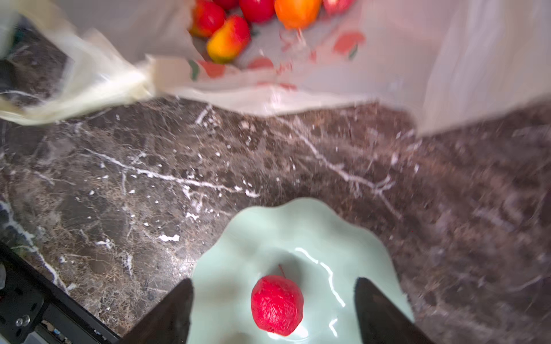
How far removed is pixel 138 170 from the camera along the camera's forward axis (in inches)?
12.13

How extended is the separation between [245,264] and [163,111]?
0.873 feet

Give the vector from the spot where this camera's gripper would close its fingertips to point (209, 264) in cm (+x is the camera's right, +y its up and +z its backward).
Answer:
(-7.1, -4.0, -11.9)

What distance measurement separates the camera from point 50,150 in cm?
32.9

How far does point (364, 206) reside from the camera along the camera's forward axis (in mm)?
269

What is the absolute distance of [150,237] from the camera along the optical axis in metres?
0.287

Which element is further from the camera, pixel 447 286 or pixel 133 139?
pixel 133 139

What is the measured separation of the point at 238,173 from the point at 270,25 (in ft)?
0.809

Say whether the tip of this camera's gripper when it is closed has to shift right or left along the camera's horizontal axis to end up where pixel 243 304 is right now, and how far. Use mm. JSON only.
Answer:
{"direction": "left", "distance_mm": 38}

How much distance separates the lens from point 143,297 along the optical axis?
0.895 ft

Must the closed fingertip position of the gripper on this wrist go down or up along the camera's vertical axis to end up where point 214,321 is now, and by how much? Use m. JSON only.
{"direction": "down", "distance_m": 0.102}

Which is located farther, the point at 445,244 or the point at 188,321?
the point at 445,244

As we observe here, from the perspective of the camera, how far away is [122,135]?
32.2 centimetres

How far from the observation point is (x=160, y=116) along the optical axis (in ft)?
1.056

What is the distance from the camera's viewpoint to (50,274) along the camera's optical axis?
0.291 meters

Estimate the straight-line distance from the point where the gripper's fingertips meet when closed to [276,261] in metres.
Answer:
0.171

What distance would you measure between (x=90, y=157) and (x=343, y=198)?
0.409 metres

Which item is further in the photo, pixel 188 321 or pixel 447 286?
pixel 447 286

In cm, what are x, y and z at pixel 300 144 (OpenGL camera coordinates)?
(4.1, 4.6, -29.2)

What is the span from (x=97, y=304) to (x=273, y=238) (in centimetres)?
27.5

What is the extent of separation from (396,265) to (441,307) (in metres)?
0.066

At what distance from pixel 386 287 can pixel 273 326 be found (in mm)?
121

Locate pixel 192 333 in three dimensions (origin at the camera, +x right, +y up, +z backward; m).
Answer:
(-0.082, -0.150, -0.198)

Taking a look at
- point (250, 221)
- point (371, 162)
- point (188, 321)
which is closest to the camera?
point (188, 321)

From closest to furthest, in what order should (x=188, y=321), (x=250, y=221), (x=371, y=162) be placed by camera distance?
1. (x=188, y=321)
2. (x=250, y=221)
3. (x=371, y=162)

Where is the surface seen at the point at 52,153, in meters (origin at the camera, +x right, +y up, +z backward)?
(-0.375, 0.037, -0.327)

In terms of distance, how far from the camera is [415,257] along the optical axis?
0.252 metres
